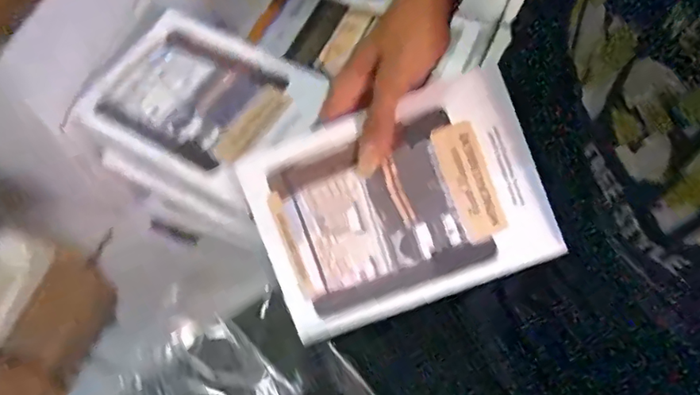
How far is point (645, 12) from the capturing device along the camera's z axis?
15.97 inches

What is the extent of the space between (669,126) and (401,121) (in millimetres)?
203

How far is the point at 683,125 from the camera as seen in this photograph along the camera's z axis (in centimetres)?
40.5

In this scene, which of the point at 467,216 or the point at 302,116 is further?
the point at 302,116

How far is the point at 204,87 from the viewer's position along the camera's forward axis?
48.2 centimetres

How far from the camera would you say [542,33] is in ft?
1.388

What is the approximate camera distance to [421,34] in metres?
0.382

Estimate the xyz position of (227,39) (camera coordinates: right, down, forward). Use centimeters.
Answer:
(-11.4, -14.7, 51.0)

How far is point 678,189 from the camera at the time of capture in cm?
40.2

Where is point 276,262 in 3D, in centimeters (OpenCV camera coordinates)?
(-5.4, 4.8, 40.0)

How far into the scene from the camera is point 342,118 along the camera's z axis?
1.290ft

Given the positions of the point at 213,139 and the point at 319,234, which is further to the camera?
the point at 213,139

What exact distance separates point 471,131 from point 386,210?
8.2 cm

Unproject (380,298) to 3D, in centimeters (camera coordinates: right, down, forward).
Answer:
(2.2, 7.2, 38.8)

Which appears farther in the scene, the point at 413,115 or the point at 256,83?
the point at 256,83

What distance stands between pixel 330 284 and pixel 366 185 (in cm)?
7.7

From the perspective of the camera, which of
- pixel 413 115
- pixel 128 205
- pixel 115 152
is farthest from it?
pixel 128 205

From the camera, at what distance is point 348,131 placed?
39.1cm

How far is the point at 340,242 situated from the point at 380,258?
0.031m

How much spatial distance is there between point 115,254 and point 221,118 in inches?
8.95

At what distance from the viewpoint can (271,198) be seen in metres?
0.397

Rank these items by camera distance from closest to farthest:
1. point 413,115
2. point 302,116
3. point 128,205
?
point 413,115, point 302,116, point 128,205

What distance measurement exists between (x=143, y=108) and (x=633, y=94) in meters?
0.399
